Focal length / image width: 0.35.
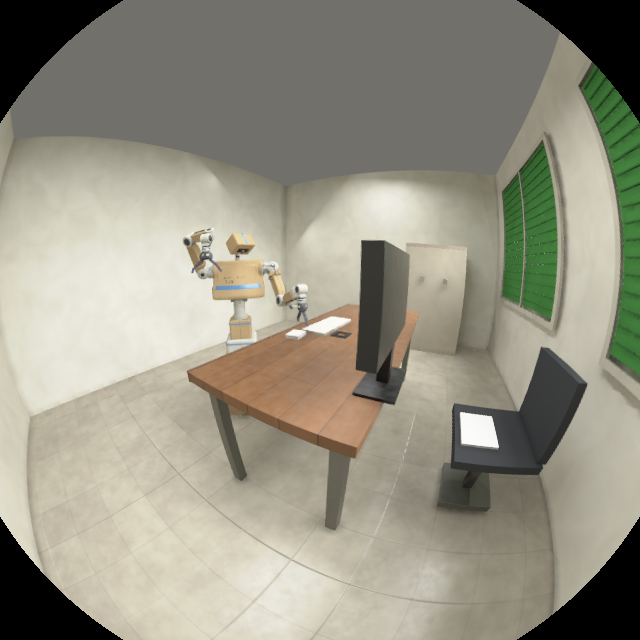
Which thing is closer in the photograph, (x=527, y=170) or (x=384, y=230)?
(x=527, y=170)

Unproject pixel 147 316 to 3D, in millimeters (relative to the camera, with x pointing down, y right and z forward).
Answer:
(-44, -2189, 2294)

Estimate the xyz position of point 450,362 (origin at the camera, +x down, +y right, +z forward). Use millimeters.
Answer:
(594, 1823, 2765)

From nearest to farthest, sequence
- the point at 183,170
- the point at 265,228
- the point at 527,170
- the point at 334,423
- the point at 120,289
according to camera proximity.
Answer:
1. the point at 334,423
2. the point at 527,170
3. the point at 120,289
4. the point at 183,170
5. the point at 265,228

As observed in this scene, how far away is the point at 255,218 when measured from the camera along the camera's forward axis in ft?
12.266

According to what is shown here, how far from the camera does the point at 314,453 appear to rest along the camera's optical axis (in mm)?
1384

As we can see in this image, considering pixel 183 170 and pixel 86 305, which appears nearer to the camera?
pixel 86 305

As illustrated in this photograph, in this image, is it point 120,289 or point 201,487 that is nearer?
point 201,487

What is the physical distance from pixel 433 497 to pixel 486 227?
372.8 cm

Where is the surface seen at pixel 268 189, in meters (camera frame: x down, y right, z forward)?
(-2.564, -1.012, 3.864)

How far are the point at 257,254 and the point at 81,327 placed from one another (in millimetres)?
3149

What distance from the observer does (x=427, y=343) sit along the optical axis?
3.142 meters

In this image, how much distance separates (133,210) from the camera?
1841 millimetres

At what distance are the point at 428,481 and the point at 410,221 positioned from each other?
3.633m

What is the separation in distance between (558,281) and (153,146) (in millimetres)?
4499

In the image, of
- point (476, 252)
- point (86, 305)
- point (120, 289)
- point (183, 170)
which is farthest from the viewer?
point (476, 252)

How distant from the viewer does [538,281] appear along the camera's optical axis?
1.396 metres

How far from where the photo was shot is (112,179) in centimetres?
145.2

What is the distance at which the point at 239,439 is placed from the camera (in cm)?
146.8

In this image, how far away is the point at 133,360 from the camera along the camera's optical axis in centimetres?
214.1

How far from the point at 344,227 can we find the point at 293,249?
1210mm

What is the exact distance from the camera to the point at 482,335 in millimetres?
3154

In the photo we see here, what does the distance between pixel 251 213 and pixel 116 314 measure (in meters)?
2.782
